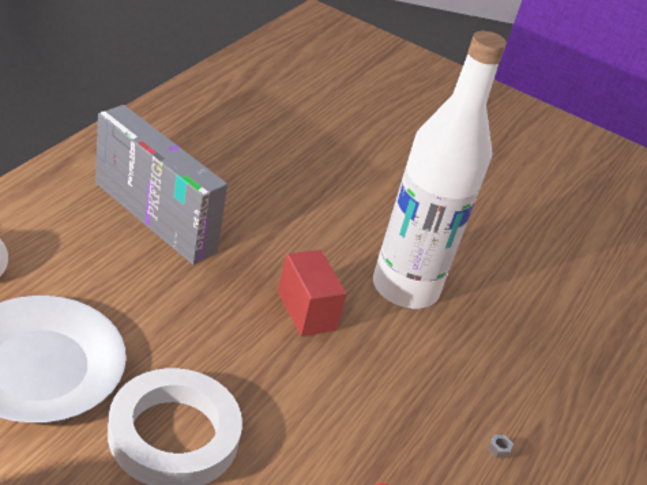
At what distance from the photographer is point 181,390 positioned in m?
0.86

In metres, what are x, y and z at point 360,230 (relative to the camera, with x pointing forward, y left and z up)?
(1.114, -0.042, 0.013)

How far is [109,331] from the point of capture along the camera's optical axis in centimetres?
89.8

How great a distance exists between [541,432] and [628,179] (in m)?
0.51

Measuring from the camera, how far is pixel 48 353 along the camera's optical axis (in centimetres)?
87.8

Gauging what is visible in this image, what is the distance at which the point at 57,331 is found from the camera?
90.0cm

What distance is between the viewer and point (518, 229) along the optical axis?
46.24 inches

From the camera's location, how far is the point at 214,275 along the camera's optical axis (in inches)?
39.69

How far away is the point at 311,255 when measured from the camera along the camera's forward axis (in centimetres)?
97.7

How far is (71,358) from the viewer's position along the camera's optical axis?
2.881 ft

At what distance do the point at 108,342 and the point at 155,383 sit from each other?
2.89 inches

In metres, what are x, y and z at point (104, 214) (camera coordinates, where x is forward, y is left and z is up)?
(1.050, 0.243, 0.031)
